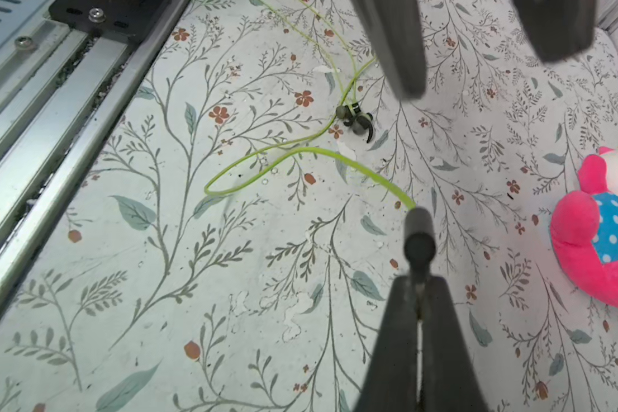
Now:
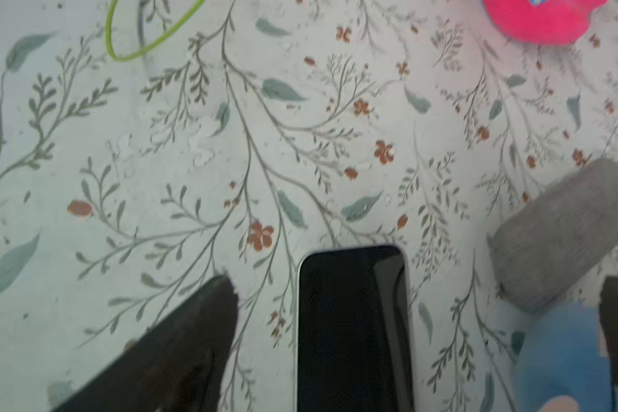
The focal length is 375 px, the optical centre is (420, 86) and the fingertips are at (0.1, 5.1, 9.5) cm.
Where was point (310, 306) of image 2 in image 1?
out of view
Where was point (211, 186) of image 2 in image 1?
[289, 364]
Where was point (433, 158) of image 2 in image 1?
[487, 403]
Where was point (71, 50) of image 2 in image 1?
[235, 211]
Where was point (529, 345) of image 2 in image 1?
out of view
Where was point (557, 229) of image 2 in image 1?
out of view
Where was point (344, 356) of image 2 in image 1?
out of view
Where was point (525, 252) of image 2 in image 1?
out of view
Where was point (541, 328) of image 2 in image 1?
out of view
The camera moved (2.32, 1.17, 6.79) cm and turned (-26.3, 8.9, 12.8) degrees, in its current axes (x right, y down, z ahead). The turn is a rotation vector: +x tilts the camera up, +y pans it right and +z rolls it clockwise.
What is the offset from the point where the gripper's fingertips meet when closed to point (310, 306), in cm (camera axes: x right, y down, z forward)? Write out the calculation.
Same point in image 1: out of view, so can't triangulate
Depth by eye ≈ 22.9 cm
Right of the camera ≈ -6.8 cm
Down from the camera ≈ 12.5 cm
Offset = (right, down, depth) − fingertips = (-6.8, 12.5, 22.9) − (0.1, 5.1, 9.5) = (-6.9, 7.4, 13.4) cm
Between the fingers? no
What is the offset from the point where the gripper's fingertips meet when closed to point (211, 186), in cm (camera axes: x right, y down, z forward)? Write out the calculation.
Same point in image 1: (289, 364)
Lens distortion: small, but non-square pixels can throw off triangulation
Depth by eye ≈ 23.1 cm
Right of the camera ≈ -12.9 cm
Down from the camera ≈ 5.8 cm
Offset = (right, down, depth) − fingertips = (-12.9, 5.8, 23.1) − (0.1, 5.1, 9.5) = (-13.0, 0.7, 13.6) cm
Between the fingers? no
